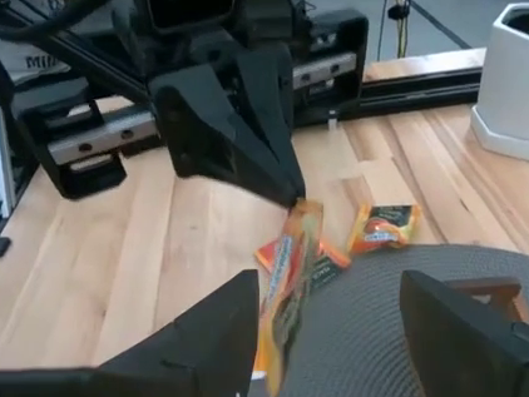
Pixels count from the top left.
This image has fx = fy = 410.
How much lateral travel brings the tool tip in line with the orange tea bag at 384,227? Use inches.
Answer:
3.0 inches to the right or so.
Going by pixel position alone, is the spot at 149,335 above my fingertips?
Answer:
No.
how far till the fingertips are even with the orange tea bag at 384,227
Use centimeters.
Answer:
27.7 centimeters.
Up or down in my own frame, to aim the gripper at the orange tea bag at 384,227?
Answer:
You'd move down.
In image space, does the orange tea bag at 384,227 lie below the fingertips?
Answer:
No.
